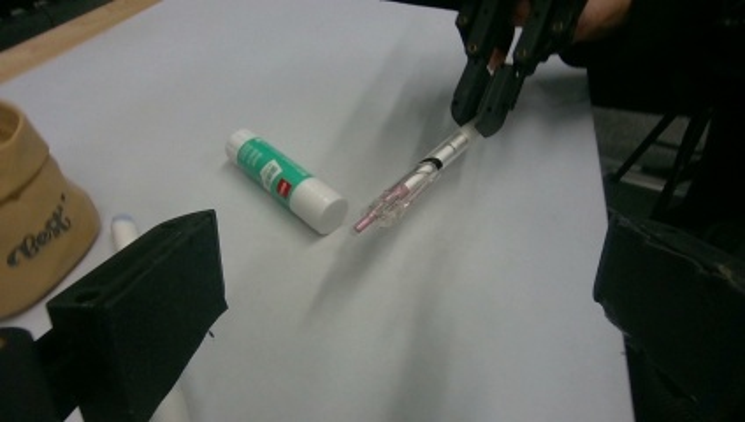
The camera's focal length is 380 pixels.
Please work out how wide the glue stick is. 1.0 in
